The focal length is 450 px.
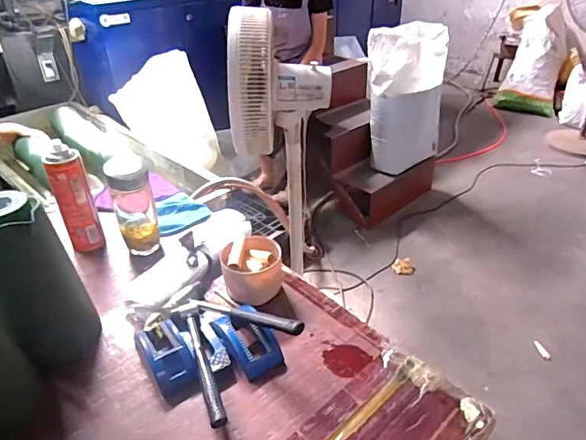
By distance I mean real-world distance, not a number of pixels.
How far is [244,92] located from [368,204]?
3.963 ft

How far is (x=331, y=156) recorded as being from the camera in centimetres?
225.1

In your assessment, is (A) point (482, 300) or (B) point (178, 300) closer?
(B) point (178, 300)

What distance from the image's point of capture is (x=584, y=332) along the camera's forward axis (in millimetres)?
1589

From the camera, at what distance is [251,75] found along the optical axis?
110.4cm

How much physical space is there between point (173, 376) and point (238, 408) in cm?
10.3

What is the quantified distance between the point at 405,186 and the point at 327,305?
169.2 centimetres

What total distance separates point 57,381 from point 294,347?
349 mm

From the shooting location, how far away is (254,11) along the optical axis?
1.051 m

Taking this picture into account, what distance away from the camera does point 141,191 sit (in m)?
0.870

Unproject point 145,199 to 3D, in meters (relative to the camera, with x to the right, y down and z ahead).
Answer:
(-0.280, -0.039, 0.871)

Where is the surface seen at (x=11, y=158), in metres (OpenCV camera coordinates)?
(-1.132, -0.248, 1.874)

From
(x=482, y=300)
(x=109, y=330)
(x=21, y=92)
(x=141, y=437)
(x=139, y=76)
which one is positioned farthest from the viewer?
(x=21, y=92)

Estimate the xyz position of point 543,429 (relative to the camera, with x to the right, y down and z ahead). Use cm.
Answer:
(76.6, 64.2, 133.3)

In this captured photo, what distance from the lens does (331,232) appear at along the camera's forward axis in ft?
7.385

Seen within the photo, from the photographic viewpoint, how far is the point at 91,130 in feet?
6.491

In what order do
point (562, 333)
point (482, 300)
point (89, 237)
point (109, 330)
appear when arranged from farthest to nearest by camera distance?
1. point (482, 300)
2. point (562, 333)
3. point (89, 237)
4. point (109, 330)

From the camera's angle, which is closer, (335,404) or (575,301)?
(335,404)

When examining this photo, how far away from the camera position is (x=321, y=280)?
6.339 feet

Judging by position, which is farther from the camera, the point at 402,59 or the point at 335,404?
the point at 402,59

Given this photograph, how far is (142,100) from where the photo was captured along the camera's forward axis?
6.468 ft

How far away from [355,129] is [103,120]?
1.186m

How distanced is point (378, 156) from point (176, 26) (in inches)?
47.82
